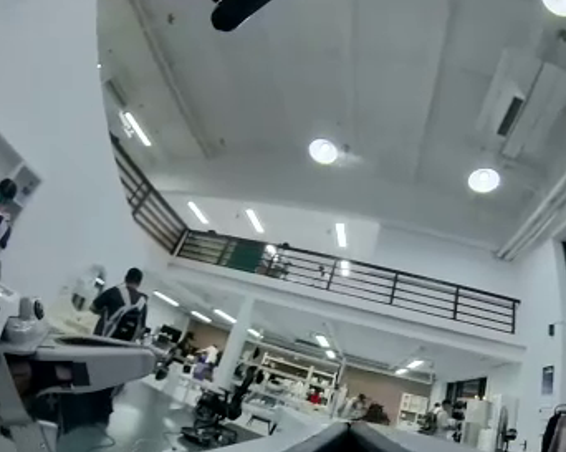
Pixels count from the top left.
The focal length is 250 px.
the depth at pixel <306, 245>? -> 6.226 m from the camera.
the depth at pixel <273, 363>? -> 5.083 m from the camera.
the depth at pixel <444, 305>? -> 4.099 m from the camera.
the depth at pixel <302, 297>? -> 4.960 m from the camera.
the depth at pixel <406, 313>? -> 4.026 m from the camera.
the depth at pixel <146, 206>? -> 6.108 m from the camera.
